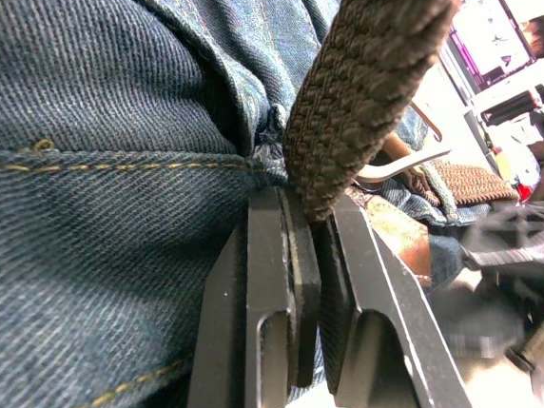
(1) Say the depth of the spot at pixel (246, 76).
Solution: Its depth is about 11.4 centimeters.
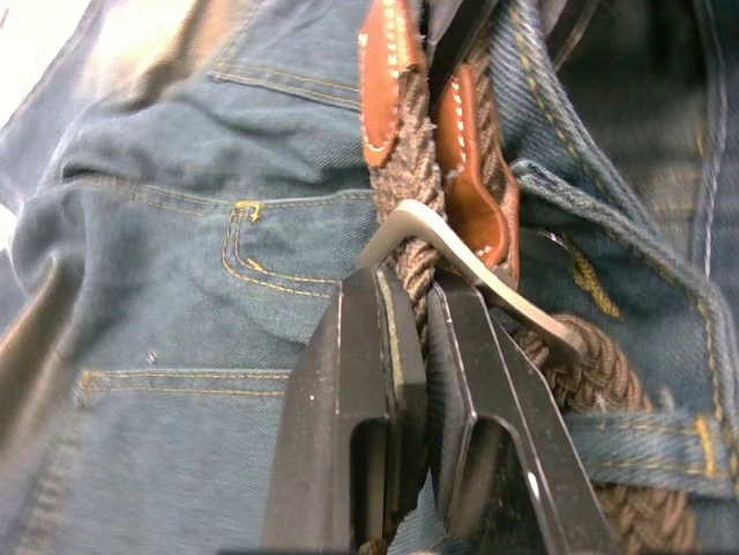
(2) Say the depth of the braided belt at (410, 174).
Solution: Its depth is about 9.4 centimeters.
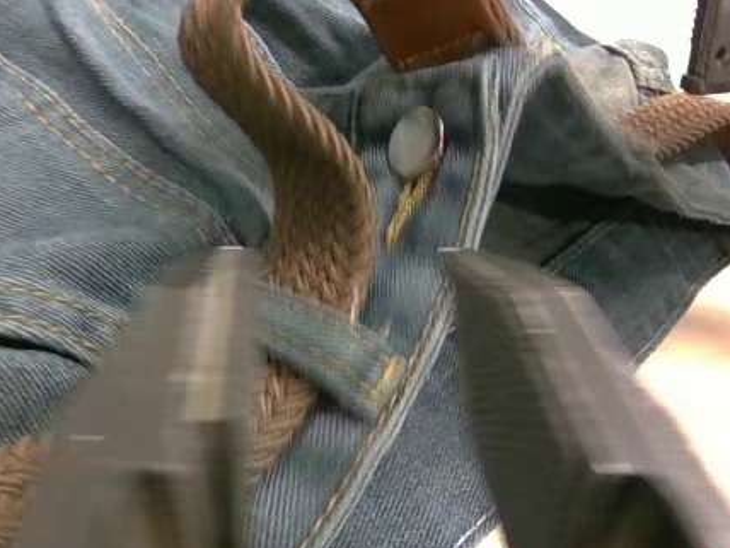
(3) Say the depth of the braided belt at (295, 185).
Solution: Its depth is about 13.4 centimeters.
